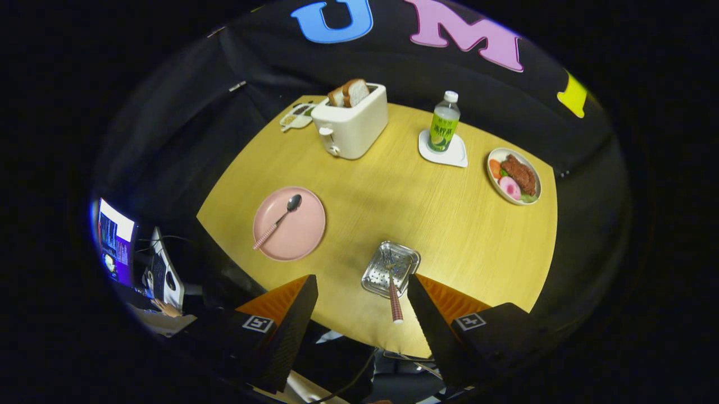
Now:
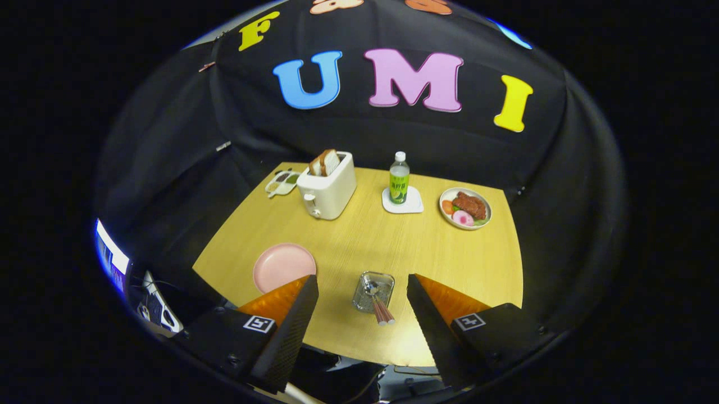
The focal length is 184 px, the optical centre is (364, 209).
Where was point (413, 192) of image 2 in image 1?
[458, 142]
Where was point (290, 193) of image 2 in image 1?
[307, 126]
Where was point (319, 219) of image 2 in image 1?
[338, 158]
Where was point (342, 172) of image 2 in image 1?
[370, 105]
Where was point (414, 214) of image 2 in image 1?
[455, 167]
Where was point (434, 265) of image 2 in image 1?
[468, 239]
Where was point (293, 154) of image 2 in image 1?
[316, 87]
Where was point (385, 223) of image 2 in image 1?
[418, 171]
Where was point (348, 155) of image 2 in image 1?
[380, 87]
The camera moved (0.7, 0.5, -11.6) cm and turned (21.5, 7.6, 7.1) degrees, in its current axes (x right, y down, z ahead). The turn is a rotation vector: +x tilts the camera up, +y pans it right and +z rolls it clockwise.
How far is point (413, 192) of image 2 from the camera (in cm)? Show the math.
Same point in image 1: (458, 142)
Lens distortion: too large to triangulate
Estimated depth ≈ 65.5 cm
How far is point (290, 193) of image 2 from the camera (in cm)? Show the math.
Same point in image 1: (307, 126)
Lens distortion: too large to triangulate
Estimated depth ≈ 74.1 cm
